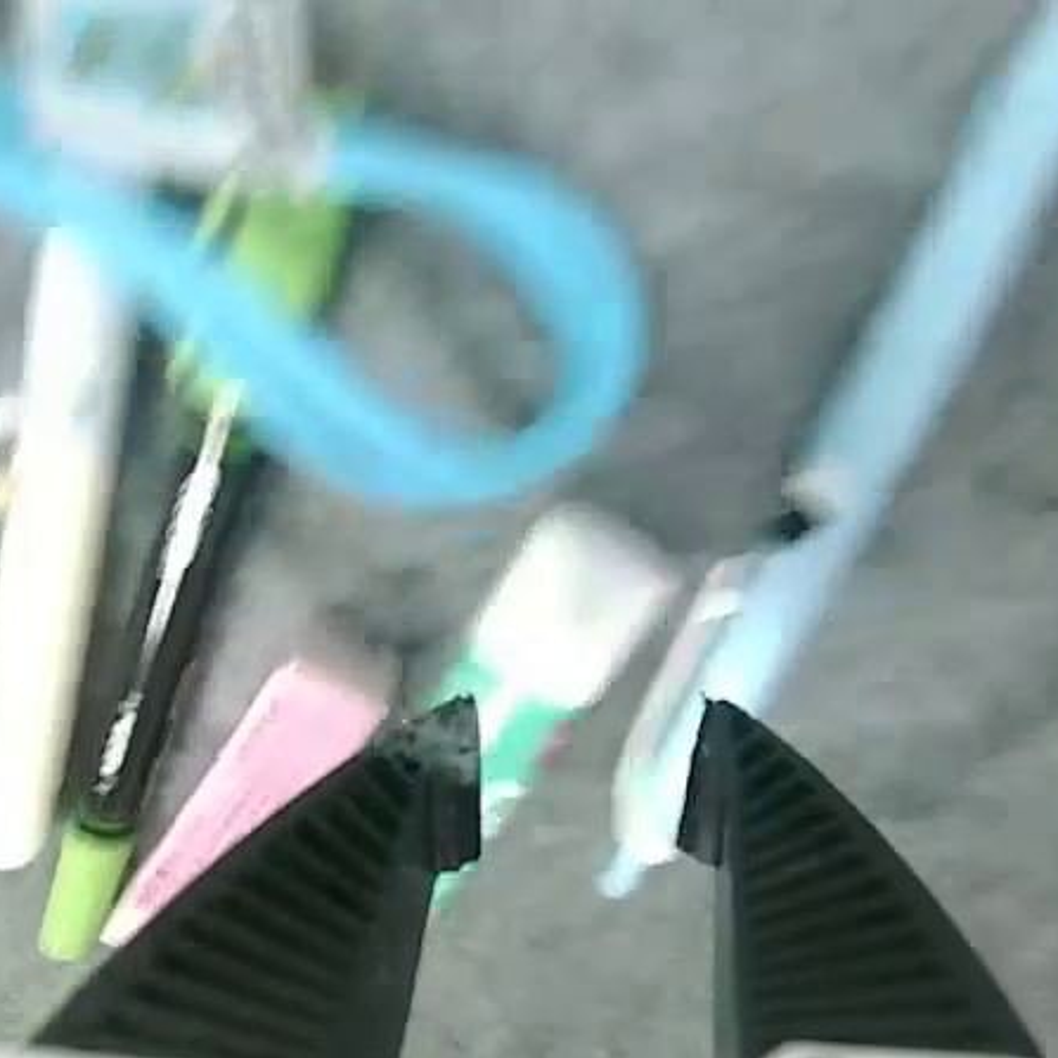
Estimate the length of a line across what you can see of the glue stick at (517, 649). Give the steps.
True size ≈ 2.3 cm
Opposite edges: (473, 615), (591, 707)
Size in the image = sqrt((591 - 473)^2 + (707 - 615)^2) = 150 px
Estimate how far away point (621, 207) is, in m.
0.141
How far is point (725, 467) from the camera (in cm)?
15.2
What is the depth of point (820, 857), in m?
0.101
